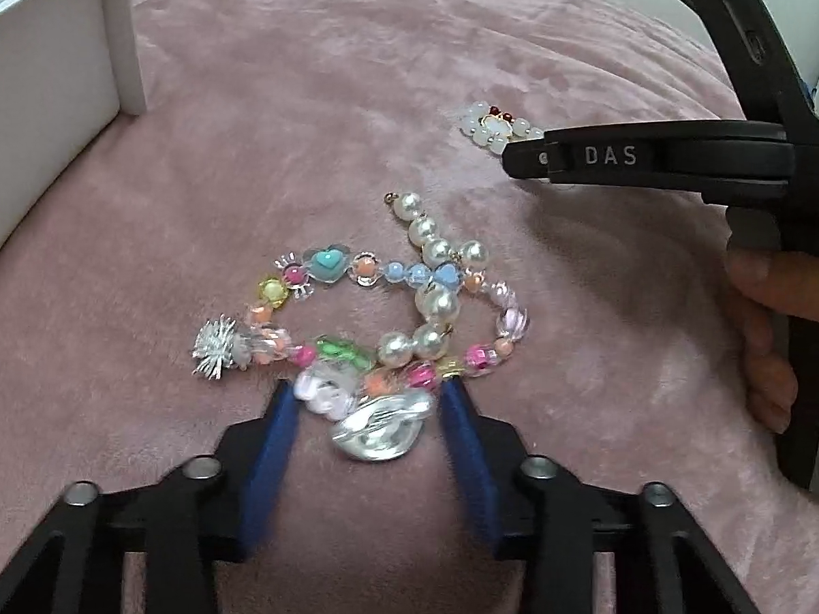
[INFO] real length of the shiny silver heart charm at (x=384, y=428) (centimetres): 2.8
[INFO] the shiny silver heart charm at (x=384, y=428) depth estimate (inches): 4.3
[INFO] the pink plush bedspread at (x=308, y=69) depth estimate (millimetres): 222
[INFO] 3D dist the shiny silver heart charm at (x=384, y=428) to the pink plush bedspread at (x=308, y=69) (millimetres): 204
